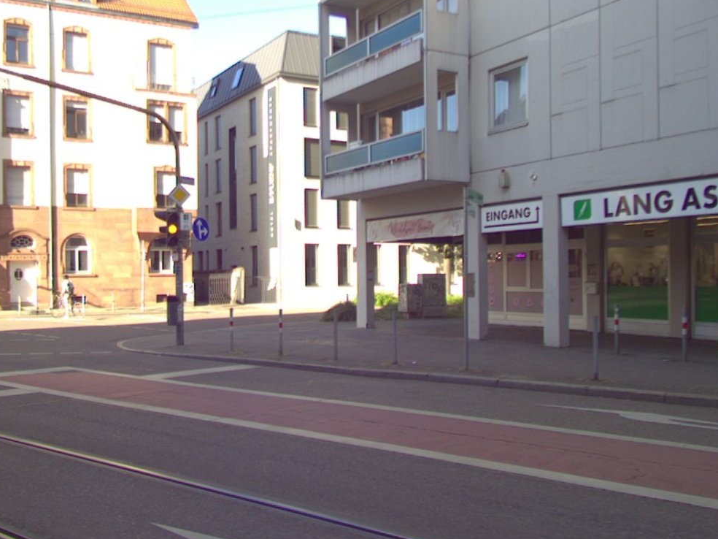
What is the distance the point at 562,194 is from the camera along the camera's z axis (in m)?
16.1

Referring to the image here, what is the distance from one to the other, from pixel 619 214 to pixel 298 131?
1231 inches

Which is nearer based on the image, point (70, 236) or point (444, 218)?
point (444, 218)

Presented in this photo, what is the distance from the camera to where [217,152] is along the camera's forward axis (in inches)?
2017

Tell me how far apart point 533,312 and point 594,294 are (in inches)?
88.3

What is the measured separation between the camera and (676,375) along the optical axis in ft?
40.4

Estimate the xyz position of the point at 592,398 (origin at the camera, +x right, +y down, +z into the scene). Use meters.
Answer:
(3.08, 1.69, 10.49)

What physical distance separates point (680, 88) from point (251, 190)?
1374 inches

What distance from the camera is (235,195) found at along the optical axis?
4838cm

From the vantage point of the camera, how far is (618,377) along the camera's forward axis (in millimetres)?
12120

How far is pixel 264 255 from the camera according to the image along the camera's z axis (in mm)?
45083

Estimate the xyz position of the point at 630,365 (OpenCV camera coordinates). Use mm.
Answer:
(4611, 1615, 13610)

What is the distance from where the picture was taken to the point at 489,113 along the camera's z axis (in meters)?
17.8

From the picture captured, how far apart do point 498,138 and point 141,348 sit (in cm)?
985

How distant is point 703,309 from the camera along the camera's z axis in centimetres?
1844

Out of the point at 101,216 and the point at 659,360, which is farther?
the point at 101,216

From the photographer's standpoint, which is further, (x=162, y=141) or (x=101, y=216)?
(x=162, y=141)

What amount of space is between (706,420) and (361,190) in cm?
1171

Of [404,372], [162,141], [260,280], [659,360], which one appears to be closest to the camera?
[404,372]

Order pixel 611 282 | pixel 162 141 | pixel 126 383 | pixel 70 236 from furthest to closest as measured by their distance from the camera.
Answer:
1. pixel 162 141
2. pixel 70 236
3. pixel 611 282
4. pixel 126 383

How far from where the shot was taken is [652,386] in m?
11.0

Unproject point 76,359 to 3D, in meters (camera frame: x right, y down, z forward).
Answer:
(-5.93, 1.85, 14.62)

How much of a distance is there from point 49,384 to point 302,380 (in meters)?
4.07
